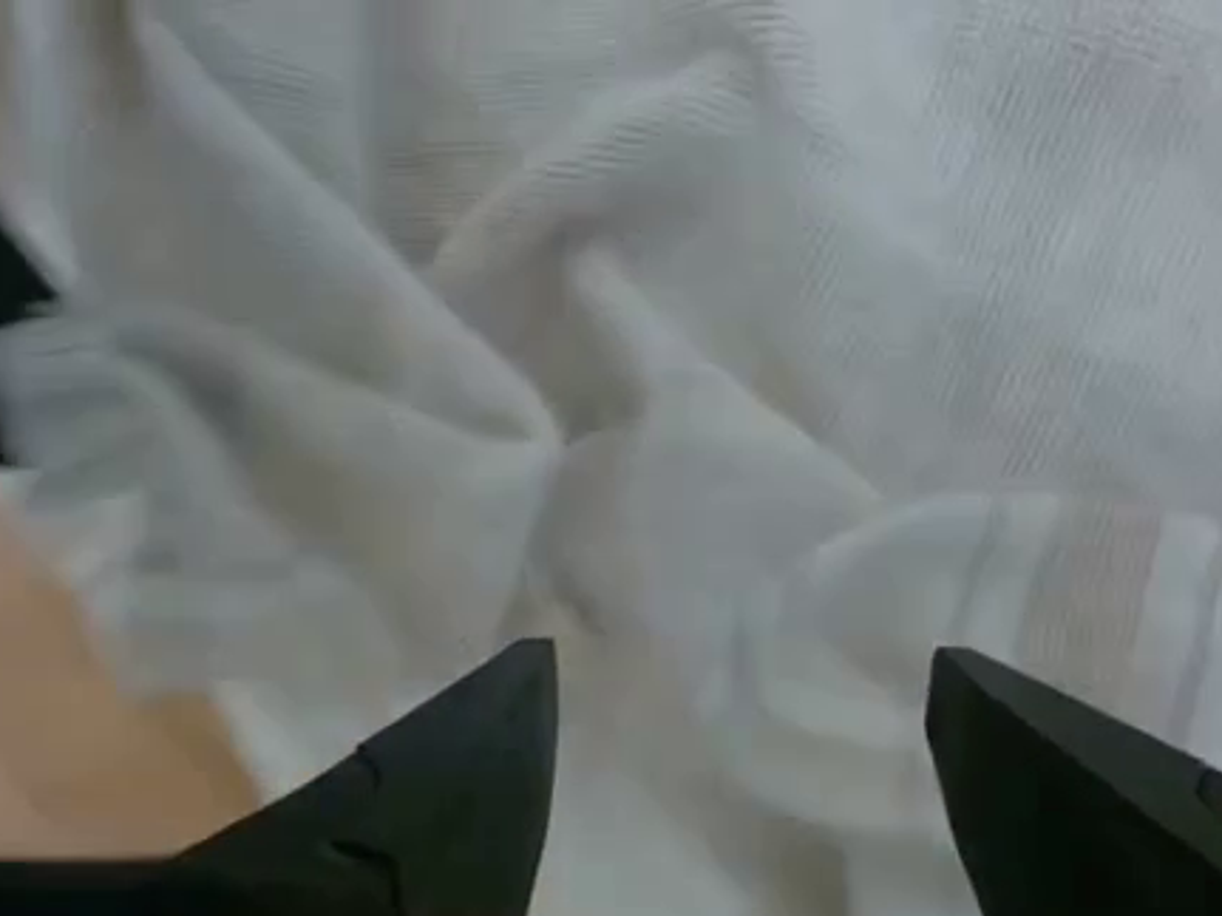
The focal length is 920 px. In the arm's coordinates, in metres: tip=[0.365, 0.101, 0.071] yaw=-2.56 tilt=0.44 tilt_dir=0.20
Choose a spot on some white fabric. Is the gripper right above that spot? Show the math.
White fabric: at (769, 341)
Where the gripper would land: (870, 548)
Offset right in the picture ≈ -0.021 m
Offset up in the picture ≈ 0.038 m
Picture right, in the arm's axes = (cos(yaw), sin(yaw)) = (cos(-2.56), sin(-2.56)) = (-0.836, -0.549)
Picture up, in the arm's axes = (-sin(yaw), cos(yaw)) = (0.549, -0.836)
Move = offset right * picture right + offset up * picture up = -0.021 * (-0.836, -0.549) + 0.038 * (0.549, -0.836) = (0.038, -0.020) m
Goal = tip + move = (0.365, 0.101) + (0.038, -0.020) = (0.403, 0.081) m
Distance to move = sqrt(0.038^2 + (-0.020)^2) = 0.043 m
Lined up (within 0.02 m)? 0.043 >= 0.02, so no
